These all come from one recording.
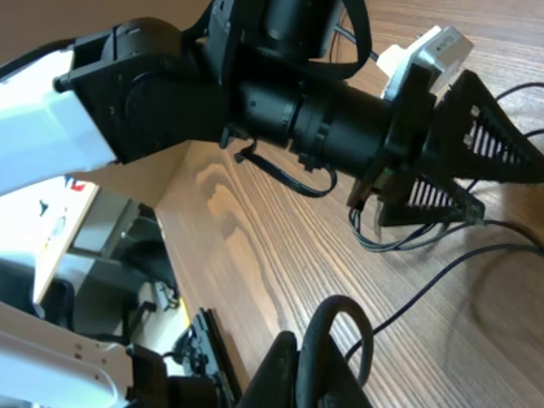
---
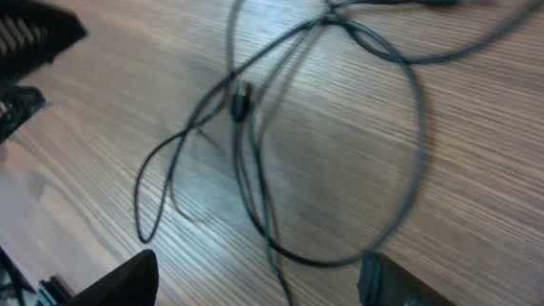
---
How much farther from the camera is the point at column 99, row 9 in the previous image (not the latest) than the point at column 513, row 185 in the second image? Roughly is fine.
576 millimeters
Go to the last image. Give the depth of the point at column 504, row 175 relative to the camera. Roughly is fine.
175 millimeters
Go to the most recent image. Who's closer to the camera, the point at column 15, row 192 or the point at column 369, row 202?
the point at column 369, row 202
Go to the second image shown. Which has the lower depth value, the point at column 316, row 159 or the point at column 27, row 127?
the point at column 316, row 159
